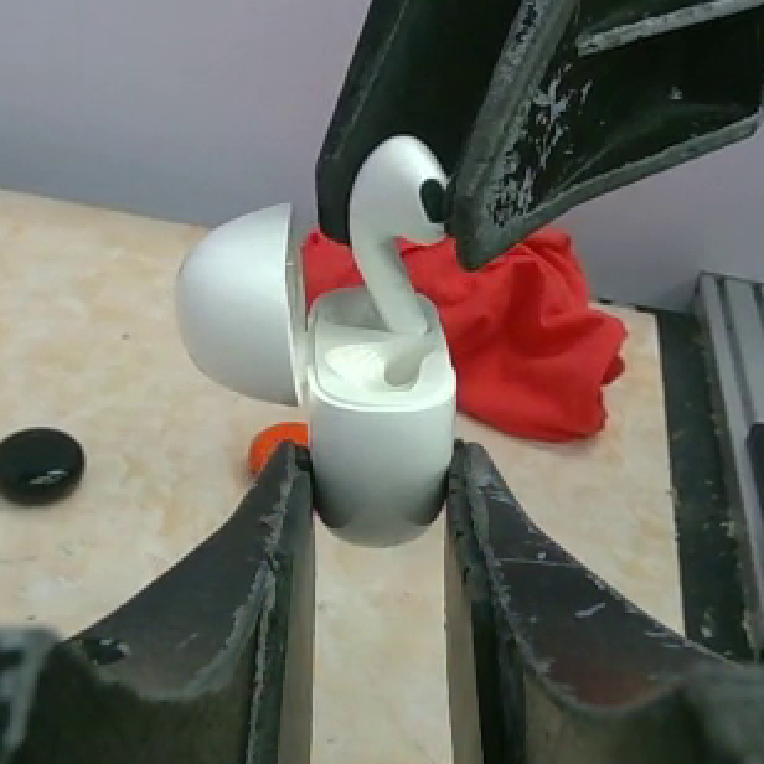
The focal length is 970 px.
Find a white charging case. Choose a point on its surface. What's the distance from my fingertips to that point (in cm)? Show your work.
Where the fingertips would meet: pixel (386, 469), depth ≈ 14.9 cm
White charging case: pixel (375, 390), depth ≈ 13.0 cm
Forward = object depth - fingertip depth = 13.0 - 14.9 = -1.9 cm
Right of the fingertips ≈ -0.1 cm
Down from the fingertips ≈ -1.3 cm
Distance = √(forward² + right² + down²) = √((-1.9)² + (-0.1)² + (-1.3)²) = 2.3 cm
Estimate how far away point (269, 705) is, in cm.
8.7
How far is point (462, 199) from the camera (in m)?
0.13
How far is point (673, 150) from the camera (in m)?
0.16
